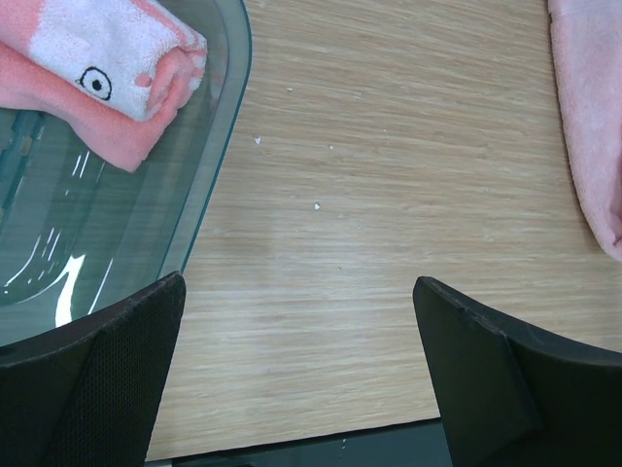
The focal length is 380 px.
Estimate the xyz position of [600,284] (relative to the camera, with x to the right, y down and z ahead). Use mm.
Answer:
(349, 59, 457)

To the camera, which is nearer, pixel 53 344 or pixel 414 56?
pixel 53 344

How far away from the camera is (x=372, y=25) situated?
347 millimetres

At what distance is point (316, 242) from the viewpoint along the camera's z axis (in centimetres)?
34.1

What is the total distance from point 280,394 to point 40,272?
0.214 m

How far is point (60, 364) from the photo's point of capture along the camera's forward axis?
7.2 centimetres

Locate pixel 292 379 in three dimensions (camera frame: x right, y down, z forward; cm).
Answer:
(-1.8, 12.9, 34.1)

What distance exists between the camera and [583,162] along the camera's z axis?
436 mm

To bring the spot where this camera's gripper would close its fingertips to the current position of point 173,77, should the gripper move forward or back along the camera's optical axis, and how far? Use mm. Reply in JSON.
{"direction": "forward", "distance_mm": 105}

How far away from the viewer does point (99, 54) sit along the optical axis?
0.228 meters

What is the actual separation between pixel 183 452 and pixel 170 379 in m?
0.064

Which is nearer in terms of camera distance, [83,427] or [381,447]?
[83,427]

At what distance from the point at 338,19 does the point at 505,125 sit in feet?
0.676

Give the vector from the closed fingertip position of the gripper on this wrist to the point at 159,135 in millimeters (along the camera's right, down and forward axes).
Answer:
(-109, -92, 132)

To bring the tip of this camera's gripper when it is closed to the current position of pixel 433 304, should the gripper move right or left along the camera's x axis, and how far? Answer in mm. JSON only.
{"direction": "right", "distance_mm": 44}

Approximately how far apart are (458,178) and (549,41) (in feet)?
0.633

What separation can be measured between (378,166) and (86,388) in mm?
312

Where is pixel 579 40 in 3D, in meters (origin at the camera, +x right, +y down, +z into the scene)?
(0.300, -0.218, 0.422)

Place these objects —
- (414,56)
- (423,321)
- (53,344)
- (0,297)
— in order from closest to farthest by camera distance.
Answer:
(53,344) → (423,321) → (0,297) → (414,56)

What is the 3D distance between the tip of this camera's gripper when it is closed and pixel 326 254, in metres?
0.196

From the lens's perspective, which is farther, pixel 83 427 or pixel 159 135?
pixel 159 135

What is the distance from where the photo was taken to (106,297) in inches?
11.42

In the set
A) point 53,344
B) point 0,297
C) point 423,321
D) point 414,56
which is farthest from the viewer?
point 414,56

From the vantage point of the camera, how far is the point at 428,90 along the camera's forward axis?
36.8 centimetres

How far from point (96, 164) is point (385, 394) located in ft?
1.066

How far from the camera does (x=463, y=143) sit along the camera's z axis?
15.11 inches

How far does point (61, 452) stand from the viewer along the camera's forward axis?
7.3cm
